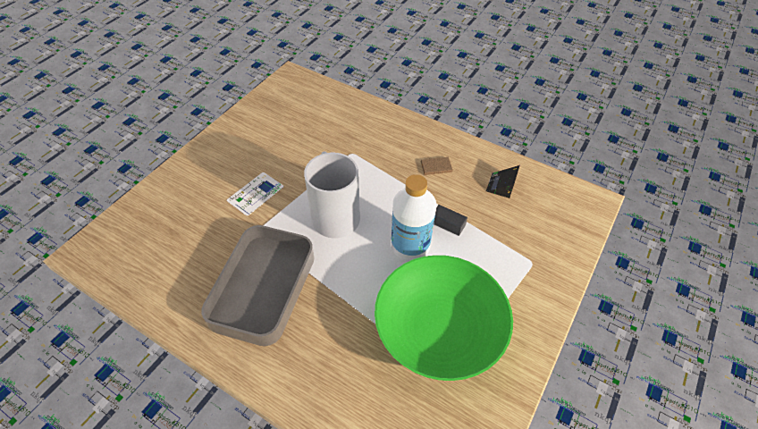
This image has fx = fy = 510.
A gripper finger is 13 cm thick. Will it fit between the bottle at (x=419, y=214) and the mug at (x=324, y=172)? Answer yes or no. no
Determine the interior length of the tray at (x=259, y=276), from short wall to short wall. roughly 17 cm
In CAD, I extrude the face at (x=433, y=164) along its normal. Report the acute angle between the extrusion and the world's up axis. roughly 0°
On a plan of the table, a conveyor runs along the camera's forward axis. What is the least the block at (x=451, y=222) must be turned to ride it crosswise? roughly 31°
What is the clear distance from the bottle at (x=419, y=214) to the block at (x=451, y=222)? roughly 2 cm
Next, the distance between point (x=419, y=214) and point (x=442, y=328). roughly 17 cm
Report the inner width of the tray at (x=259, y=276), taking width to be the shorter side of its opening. roughly 11 cm
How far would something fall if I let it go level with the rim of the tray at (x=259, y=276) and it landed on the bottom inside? roughly 3 cm
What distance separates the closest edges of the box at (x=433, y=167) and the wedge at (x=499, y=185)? roughly 7 cm
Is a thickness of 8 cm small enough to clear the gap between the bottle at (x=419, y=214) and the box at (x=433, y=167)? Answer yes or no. yes
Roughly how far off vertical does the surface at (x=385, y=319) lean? roughly 41°
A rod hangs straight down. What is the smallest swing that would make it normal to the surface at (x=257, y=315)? roughly 0°
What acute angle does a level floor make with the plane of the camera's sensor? roughly 38°
